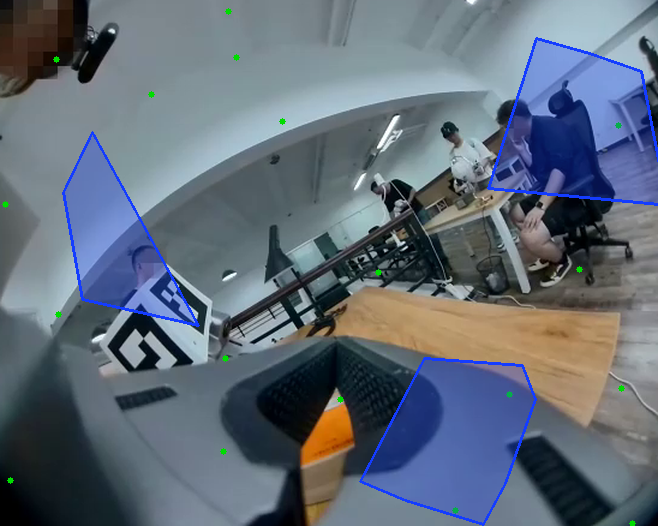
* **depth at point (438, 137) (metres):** 3.60
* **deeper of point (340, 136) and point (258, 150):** point (340, 136)
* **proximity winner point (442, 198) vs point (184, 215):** point (184, 215)
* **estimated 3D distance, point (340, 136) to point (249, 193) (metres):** 2.62
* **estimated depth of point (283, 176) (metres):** 4.16
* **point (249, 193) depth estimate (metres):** 4.07
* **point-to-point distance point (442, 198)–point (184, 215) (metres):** 6.84
